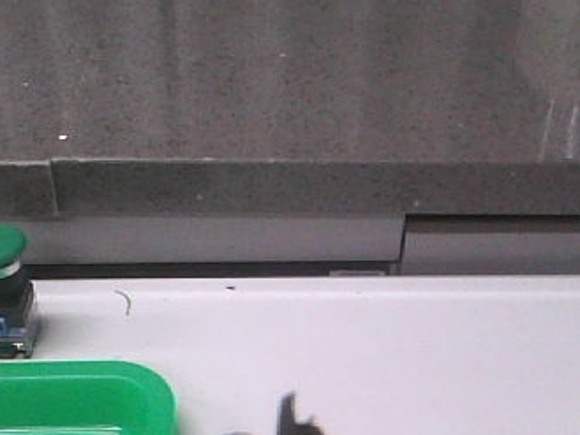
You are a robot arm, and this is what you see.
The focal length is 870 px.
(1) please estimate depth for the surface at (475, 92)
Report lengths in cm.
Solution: I'd estimate 62.9 centimeters.
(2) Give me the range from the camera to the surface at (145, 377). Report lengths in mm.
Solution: Estimated at 460 millimeters.
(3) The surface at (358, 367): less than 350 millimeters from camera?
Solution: no
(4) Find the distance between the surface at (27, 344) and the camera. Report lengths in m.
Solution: Roughly 0.509 meters.
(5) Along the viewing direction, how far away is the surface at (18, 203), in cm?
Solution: I'd estimate 53.8 centimeters.
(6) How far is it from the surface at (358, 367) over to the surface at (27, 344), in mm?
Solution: Best guess: 198 millimeters.
